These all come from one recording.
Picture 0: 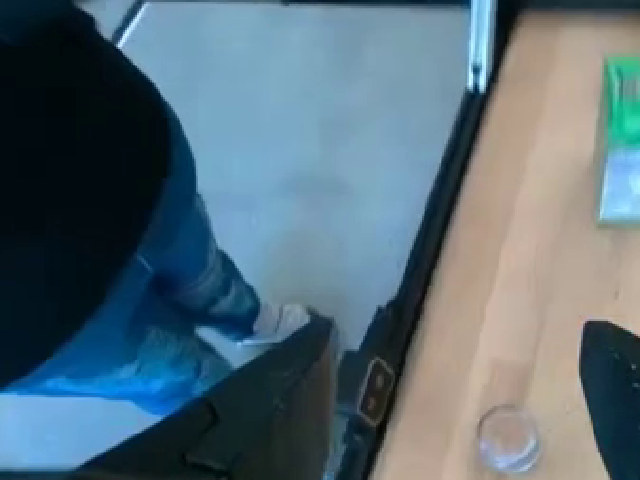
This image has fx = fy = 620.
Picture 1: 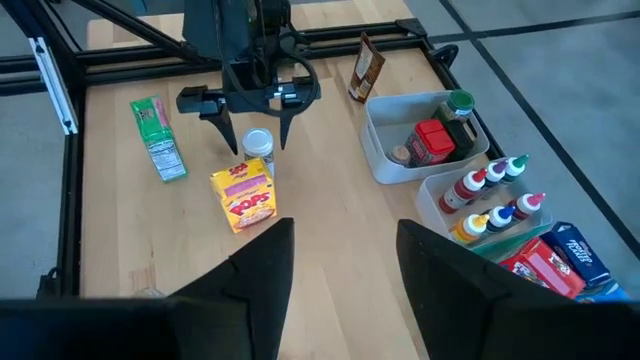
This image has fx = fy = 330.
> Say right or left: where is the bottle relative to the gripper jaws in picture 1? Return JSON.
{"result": "left"}
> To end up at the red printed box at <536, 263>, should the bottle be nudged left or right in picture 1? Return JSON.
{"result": "right"}
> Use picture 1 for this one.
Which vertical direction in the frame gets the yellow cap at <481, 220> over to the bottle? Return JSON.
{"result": "up"}
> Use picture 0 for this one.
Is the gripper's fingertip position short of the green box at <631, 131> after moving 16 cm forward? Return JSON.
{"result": true}
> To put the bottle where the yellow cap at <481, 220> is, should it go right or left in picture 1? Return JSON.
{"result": "right"}
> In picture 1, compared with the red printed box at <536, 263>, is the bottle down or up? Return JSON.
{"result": "up"}
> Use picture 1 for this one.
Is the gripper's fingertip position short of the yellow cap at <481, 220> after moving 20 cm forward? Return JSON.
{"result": true}
